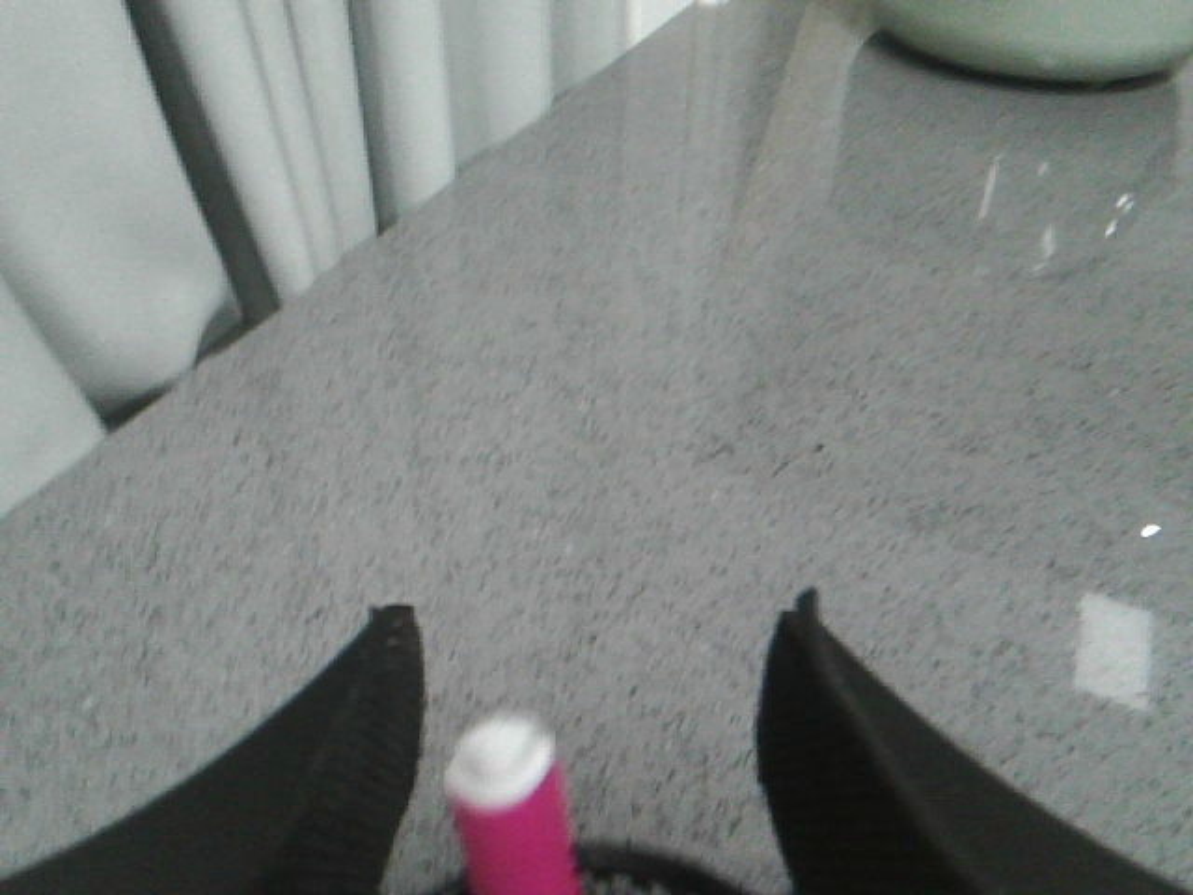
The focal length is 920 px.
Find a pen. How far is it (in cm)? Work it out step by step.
Position in the image: (513, 821)
Endpoints: (453, 815), (568, 799)
Size in the image = √((568 - 453)² + (815 - 799)²) = 116 px
Actual size ≈ 1.6 cm
Depth = focal length · actual size / size in the image = 920 · 1.6 / 116 = 12.7 cm
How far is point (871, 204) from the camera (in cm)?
50.8
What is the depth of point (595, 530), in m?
0.325
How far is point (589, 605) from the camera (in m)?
0.300
